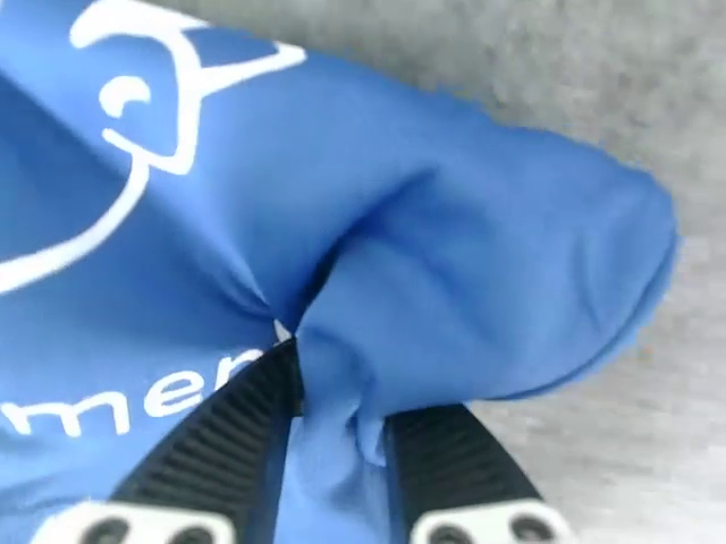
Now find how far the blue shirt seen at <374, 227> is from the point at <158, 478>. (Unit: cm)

It's about 6.2 cm.

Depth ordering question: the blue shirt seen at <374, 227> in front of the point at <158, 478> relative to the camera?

nope

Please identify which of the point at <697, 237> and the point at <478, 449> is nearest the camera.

The point at <478, 449> is nearer.

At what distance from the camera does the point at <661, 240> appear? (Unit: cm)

I'd say 10.8 cm.

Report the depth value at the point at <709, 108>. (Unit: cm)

Close to 10.0 cm.

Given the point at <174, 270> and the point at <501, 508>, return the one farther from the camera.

That would be the point at <174, 270>.

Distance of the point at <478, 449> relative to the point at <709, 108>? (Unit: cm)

I get 8.0 cm.

